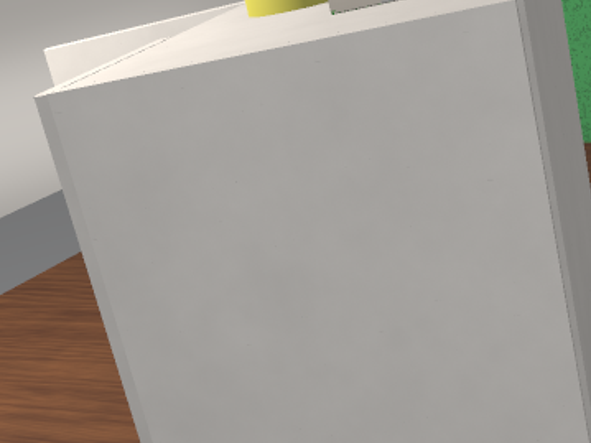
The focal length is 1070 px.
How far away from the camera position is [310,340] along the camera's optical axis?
64.8cm

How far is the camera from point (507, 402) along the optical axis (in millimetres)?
628

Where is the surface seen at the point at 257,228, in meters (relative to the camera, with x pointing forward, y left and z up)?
(0.632, 0.022, -0.004)

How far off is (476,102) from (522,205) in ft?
0.205

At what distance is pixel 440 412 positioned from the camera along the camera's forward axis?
25.24 inches

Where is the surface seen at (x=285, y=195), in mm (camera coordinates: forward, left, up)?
(621, 6, 15)

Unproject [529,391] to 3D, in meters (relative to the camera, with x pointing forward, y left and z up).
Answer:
(0.622, -0.137, -0.099)

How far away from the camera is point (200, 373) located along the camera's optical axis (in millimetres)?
675

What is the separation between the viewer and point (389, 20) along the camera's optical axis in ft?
1.962

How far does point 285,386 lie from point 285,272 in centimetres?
7.6

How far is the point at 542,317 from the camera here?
0.605 meters

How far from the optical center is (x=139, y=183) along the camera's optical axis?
0.643 meters

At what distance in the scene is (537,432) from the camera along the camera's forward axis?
24.77 inches

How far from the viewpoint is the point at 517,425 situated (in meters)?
0.631
